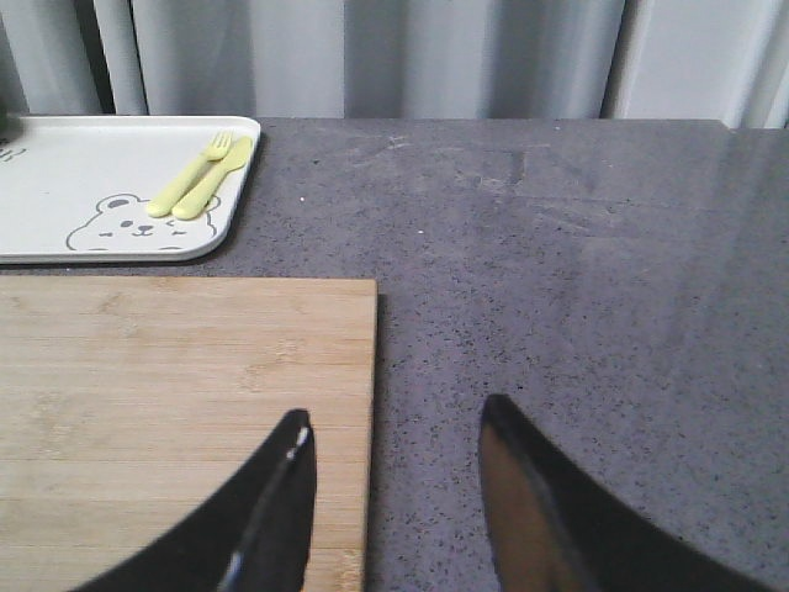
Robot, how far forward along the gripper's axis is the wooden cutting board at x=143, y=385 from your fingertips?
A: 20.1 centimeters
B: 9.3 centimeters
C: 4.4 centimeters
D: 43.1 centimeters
A
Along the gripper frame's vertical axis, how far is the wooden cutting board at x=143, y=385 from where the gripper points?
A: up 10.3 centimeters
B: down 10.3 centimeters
B
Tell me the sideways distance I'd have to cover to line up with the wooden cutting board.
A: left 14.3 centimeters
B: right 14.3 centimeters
A
